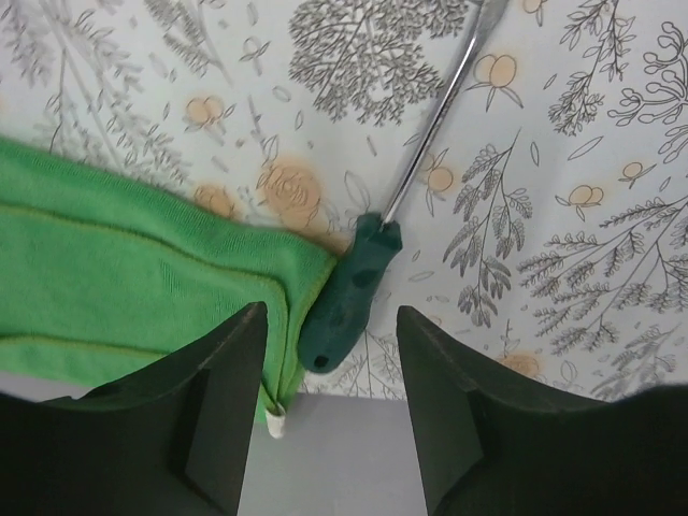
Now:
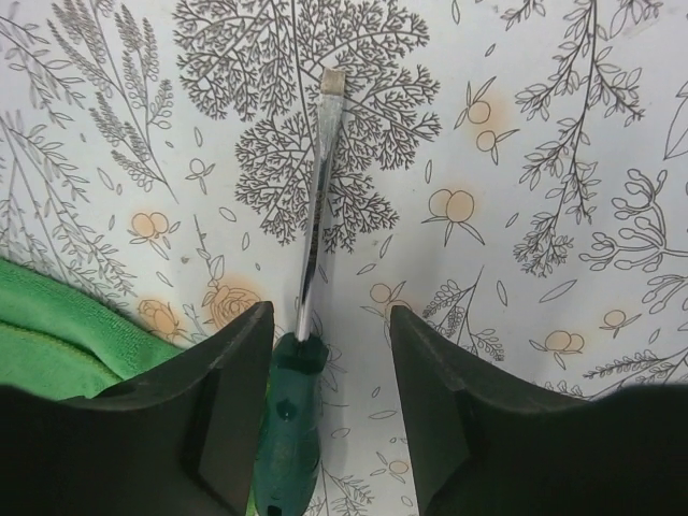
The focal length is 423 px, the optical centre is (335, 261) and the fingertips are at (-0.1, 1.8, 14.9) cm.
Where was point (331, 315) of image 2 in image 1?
[379, 187]
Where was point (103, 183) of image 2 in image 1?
[156, 70]
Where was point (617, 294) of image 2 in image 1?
[637, 146]
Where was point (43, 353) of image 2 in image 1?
[109, 244]
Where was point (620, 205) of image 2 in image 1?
[651, 60]
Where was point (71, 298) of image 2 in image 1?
[131, 189]
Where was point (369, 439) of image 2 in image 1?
[407, 299]
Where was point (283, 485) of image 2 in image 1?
[335, 339]
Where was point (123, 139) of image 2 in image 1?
[174, 21]
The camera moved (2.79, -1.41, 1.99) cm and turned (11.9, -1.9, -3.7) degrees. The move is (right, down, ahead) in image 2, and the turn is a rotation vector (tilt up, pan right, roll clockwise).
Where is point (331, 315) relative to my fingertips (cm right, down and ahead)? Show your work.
In image 1: (379, 187)
Lens distortion: small
Corrected for the turn = (379, 187) rotated by (-11.9, 1.9, 3.7) degrees = (394, 279)
Disparity in x = 394 - 331 = 63 px
Pixels from centre = 394 - 335 = 59 px
Depth = (focal length · move right - pixels from centre · move ahead) / disparity = (423 · 2.79 - 59 · 1.99) / 63 = (1180.17 - 117.41) / 63 = 1062.76 / 63 = 16.9 cm
Right of the camera = (x - centre x) · depth / focal length = (331 - 335) · 16.9 / 423 = -0.2 cm
Down from the camera = (y - centre y) · depth / focal length = (315 - 261) · 16.9 / 423 = 2.2 cm
From the fingertips = (right, down, depth) - fingertips = (-0.2, 2.2, 16.9) - (-0.1, 1.8, 14.9) = (-0.1, 0.4, 2.0) cm
If I closed now, would that point be between the fingertips? maybe
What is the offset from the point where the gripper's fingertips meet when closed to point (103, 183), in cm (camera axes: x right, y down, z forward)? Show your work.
In image 1: (156, 70)
Lens distortion: small
Corrected for the turn = (156, 70) rotated by (-11.9, 1.9, 3.7) degrees = (193, 160)
Disparity in x = 193 - 103 = 90 px
Pixels from centre = 193 - 335 = -142 px
Depth = (focal length · move right - pixels from centre · move ahead) / disparity = (423 · 2.79 - (-142) · 1.99) / 90 = (1180.17 - (-282.58)) / 90 = 1462.75 / 90 = 16.3 cm
Right of the camera = (x - centre x) · depth / focal length = (103 - 335) · 16.3 / 423 = -8.9 cm
Down from the camera = (y - centre y) · depth / focal length = (183 - 261) · 16.3 / 423 = -3.0 cm
From the fingertips = (right, down, depth) - fingertips = (-8.9, -3.0, 16.3) - (-0.1, 1.8, 14.9) = (-8.8, -4.8, 1.4) cm
If I closed now, would that point be between the fingertips? no
